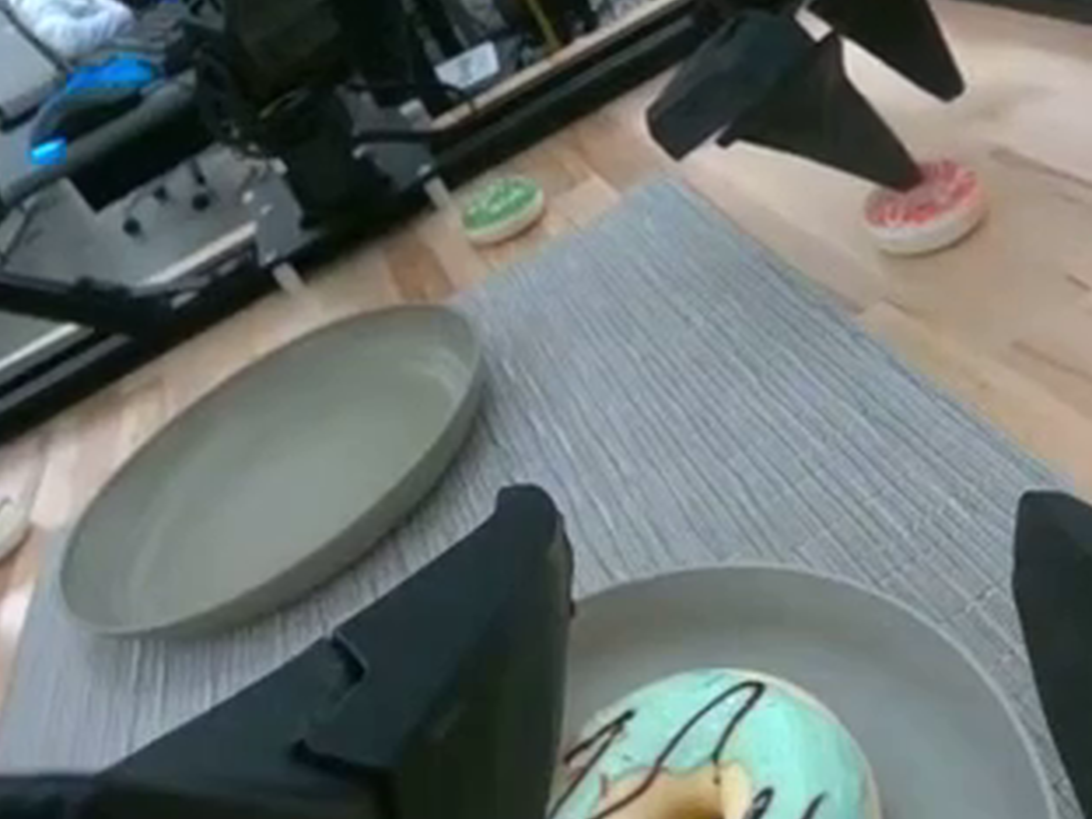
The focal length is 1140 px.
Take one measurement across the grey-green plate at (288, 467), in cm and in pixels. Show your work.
Actual size ≈ 18.8 cm
Edges: (78, 620), (474, 338)
Apparent size = √((474 − 78)² + (620 − 338)²) = 486 px
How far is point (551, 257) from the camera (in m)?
0.58
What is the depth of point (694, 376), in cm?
43.4
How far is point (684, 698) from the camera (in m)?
0.26
